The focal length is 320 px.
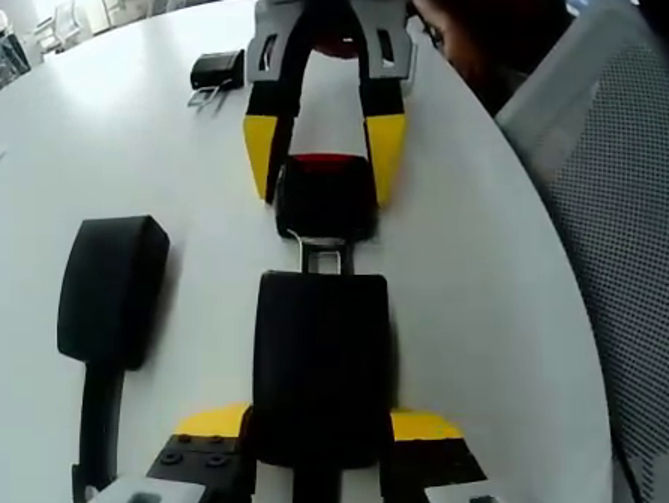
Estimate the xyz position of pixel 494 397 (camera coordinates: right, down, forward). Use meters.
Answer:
(0.076, 0.067, 0.125)

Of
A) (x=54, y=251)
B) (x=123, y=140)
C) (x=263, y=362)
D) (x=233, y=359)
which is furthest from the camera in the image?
(x=123, y=140)

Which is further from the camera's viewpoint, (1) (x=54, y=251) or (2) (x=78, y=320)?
(1) (x=54, y=251)

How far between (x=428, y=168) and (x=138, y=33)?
0.570 meters

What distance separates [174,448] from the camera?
0.225 ft

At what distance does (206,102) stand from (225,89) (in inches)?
1.02

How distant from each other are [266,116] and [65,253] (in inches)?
6.17

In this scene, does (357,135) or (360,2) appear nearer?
(360,2)

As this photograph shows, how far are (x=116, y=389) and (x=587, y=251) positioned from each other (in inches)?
11.73

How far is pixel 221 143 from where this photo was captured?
0.204 meters

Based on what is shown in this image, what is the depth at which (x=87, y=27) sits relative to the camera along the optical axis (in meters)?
2.270

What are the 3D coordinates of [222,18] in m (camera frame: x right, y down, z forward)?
(-0.172, -0.375, 0.385)

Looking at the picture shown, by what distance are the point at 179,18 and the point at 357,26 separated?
489 mm

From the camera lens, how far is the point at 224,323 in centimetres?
13.8

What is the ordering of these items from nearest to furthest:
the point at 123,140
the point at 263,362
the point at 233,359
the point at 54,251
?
1. the point at 263,362
2. the point at 233,359
3. the point at 54,251
4. the point at 123,140

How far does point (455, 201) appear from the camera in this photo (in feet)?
0.606

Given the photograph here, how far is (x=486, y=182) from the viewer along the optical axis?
0.197m

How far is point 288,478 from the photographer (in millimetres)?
103

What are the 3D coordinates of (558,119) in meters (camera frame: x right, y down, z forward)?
(0.184, -0.107, 0.195)

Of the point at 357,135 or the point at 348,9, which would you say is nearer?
the point at 348,9

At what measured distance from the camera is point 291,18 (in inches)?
6.01

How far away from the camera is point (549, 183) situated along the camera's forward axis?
210 millimetres

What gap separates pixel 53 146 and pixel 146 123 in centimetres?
12.4
